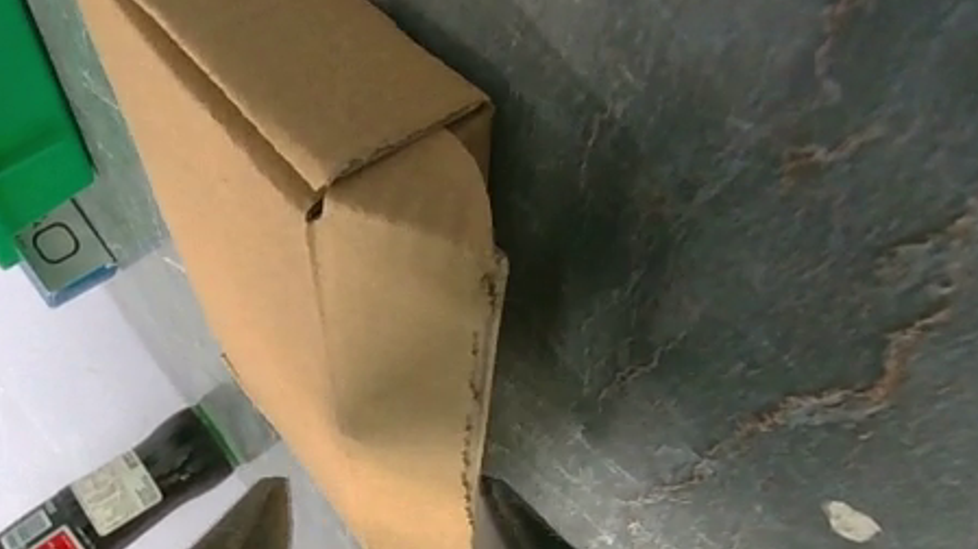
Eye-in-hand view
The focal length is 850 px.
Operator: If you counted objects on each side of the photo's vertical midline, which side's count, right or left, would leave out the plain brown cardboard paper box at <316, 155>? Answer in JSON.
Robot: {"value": "right"}
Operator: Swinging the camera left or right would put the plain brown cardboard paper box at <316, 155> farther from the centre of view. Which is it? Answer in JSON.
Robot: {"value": "right"}
